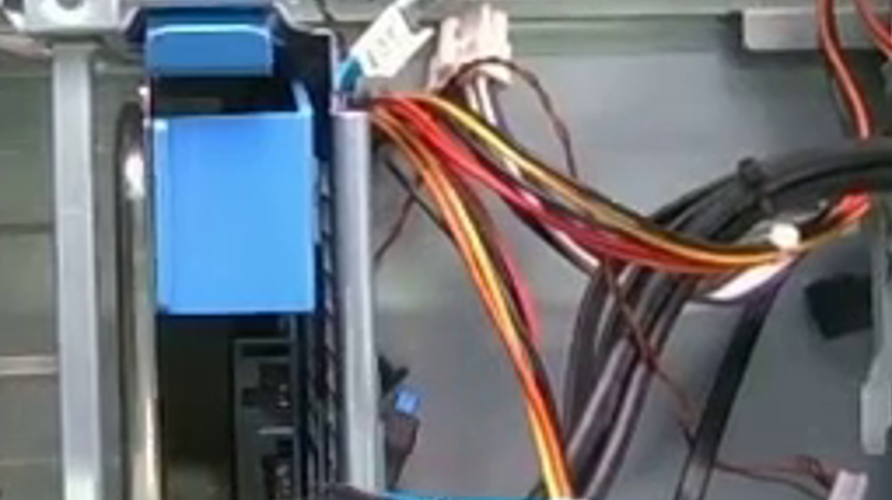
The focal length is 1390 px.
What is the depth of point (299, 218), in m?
0.184
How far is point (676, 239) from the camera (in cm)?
27.5
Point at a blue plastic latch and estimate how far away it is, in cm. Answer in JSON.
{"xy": [236, 176], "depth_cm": 18.4}
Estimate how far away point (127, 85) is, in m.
0.192
